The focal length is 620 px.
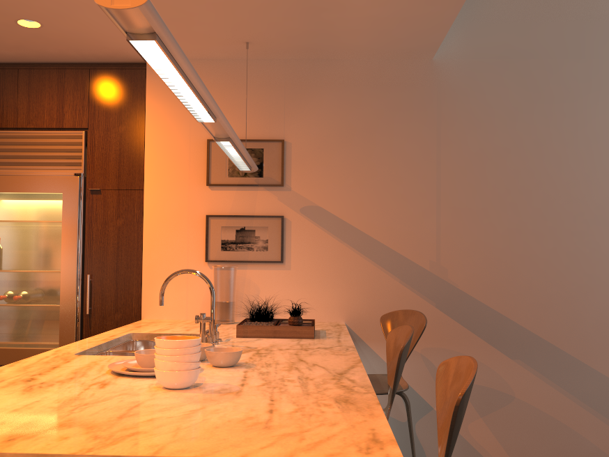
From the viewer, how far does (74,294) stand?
395 centimetres

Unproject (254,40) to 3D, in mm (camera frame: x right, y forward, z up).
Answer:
(-293, 3645, 1105)

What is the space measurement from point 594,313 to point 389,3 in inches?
89.6

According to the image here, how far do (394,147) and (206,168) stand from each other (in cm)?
120

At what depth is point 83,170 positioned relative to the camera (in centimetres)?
401

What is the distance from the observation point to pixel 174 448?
1236 mm

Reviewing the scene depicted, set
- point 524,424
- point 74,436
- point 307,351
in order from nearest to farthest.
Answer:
point 74,436 → point 307,351 → point 524,424

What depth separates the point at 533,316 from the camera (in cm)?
386

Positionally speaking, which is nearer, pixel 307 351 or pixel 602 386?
pixel 307 351

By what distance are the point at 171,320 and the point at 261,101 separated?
1507 mm

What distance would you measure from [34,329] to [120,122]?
1454 millimetres

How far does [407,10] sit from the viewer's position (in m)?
3.21

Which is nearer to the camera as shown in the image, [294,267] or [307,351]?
[307,351]

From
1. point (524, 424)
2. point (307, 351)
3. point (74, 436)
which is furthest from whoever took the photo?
point (524, 424)

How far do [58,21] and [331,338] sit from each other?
2262 millimetres

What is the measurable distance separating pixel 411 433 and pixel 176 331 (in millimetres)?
1306

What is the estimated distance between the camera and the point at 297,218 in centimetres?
393

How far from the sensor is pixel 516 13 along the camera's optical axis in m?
3.97

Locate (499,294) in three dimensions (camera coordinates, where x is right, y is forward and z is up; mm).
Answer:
(1217, 3874, -412)

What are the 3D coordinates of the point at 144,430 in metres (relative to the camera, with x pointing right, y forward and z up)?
(-0.36, 1.37, -0.45)

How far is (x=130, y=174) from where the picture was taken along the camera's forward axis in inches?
158

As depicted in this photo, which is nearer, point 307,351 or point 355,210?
point 307,351

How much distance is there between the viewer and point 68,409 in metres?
1.55
